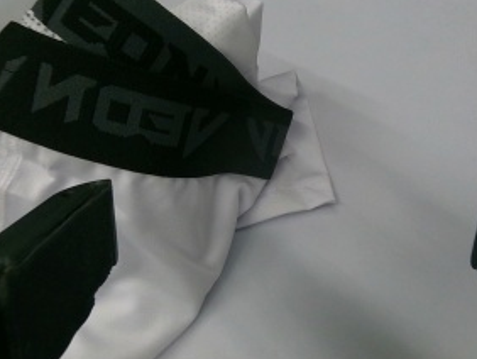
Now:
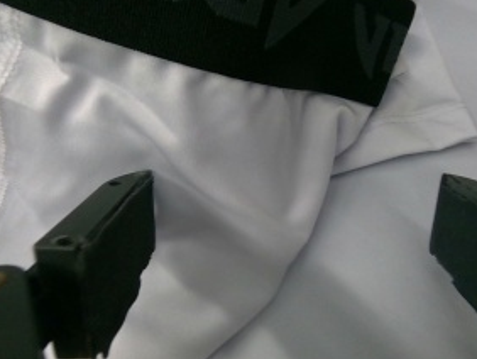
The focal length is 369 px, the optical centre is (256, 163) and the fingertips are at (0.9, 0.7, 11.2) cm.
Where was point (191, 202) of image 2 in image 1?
[134, 257]
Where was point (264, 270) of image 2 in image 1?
[188, 299]
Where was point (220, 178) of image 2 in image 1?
[155, 239]
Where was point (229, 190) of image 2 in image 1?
[161, 247]
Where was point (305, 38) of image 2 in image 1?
[211, 146]
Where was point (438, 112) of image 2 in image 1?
[311, 182]
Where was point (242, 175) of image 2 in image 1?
[170, 236]
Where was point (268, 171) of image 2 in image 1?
[188, 232]
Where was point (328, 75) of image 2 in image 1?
[232, 162]
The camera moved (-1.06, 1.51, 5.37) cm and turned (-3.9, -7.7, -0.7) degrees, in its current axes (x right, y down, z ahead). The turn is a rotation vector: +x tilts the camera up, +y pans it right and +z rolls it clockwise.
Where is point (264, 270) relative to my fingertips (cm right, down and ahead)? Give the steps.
Same point in image 1: (188, 299)
Lens distortion: small
Without the rotation = (188, 299) rotated by (3.9, 7.7, 0.7) degrees = (238, 269)
Shift in x = 238 - 264 = -26 px
Pixels from centre = 238 - 256 = -18 px
Depth = (focal length * move right - pixels from centre * move ahead) / shift = (369 * (-1.06) - (-18) * 5.37) / (-26) = (-391.14 - (-96.66)) / (-26) = -294.48 / (-26) = 11.3 cm
Right of the camera = (x - centre x) * depth / focal length = (264 - 256) * 11.3 / 369 = 0.2 cm
Down from the camera = (y - centre y) * depth / focal length = (270 - 163) * 11.3 / 369 = 3.3 cm
Offset = (right, down, depth) - fingertips = (0.2, 3.3, 11.3) - (0.9, 0.7, 11.2) = (-0.7, 2.6, 0.1) cm
Between the fingers? no
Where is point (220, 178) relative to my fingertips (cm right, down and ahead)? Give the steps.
Same point in image 1: (155, 239)
Lens distortion: small
Without the rotation = (155, 239) rotated by (3.9, 7.7, 0.7) degrees = (207, 211)
Shift in y = 211 - 178 = 33 px
Pixels from centre = 211 - 163 = 48 px
Depth = (focal length * move down - pixels from centre * move ahead) / shift = (369 * 1.51 - 48 * 5.37) / 33 = (557.19 - 257.76) / 33 = 299.43 / 33 = 9.1 cm
Right of the camera = (x - centre x) * depth / focal length = (220 - 256) * 9.1 / 369 = -0.9 cm
Down from the camera = (y - centre y) * depth / focal length = (178 - 163) * 9.1 / 369 = 0.4 cm
Offset = (right, down, depth) - fingertips = (-0.9, 0.4, 9.1) - (0.9, 0.7, 11.2) = (-1.8, -0.3, -2.1) cm
Between the fingers? yes
